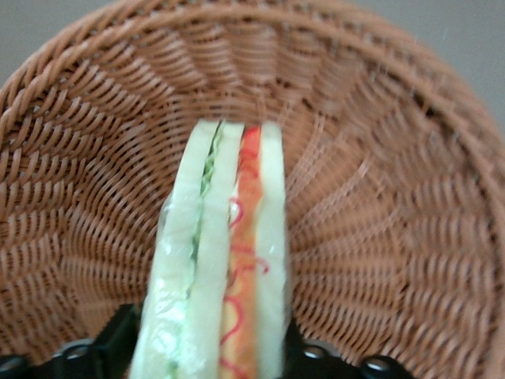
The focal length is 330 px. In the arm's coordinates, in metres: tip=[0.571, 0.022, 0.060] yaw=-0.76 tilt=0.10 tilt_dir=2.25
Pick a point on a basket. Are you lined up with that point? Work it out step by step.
Basket: pixel (393, 148)
Where the gripper would land: (207, 317)
Offset right in the picture ≈ 0.097 m
Offset up in the picture ≈ 0.081 m
Picture right, in the arm's axes = (cos(yaw), sin(yaw)) = (cos(-0.76), sin(-0.76)) = (0.725, -0.689)
Picture up, in the arm's axes = (-sin(yaw), cos(yaw)) = (0.689, 0.725)
Move = offset right × picture right + offset up × picture up = 0.097 × (0.725, -0.689) + 0.081 × (0.689, 0.725) = (0.126, -0.008) m
New position = tip + move = (0.571, 0.022) + (0.126, -0.008) = (0.697, 0.014) m
Length of the move = √(0.126² + (-0.008)²) = 0.126 m
Lined up (within 0.02 m)? 0.126 ≥ 0.02, so no
